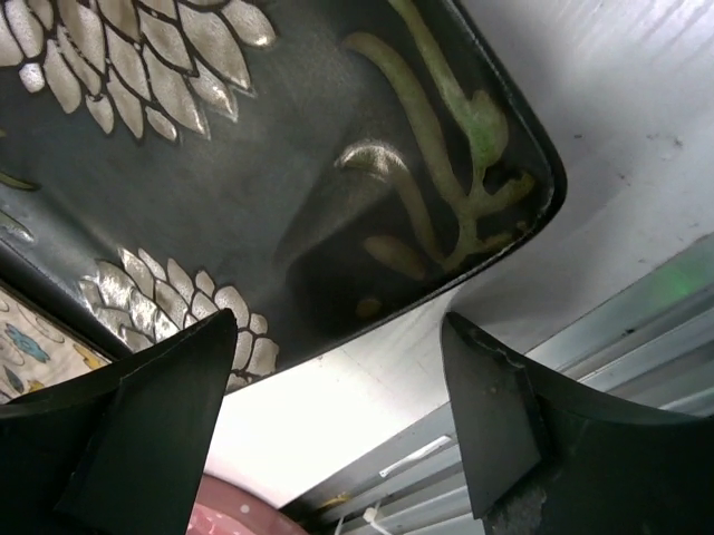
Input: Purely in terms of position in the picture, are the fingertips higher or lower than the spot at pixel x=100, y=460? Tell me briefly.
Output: In the picture, the fingertips appear higher than the spot at pixel x=100, y=460.
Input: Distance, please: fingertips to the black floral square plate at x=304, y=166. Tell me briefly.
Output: roughly 5.5 centimeters
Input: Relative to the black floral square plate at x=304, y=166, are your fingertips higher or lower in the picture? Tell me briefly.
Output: The fingertips are lower in the picture.
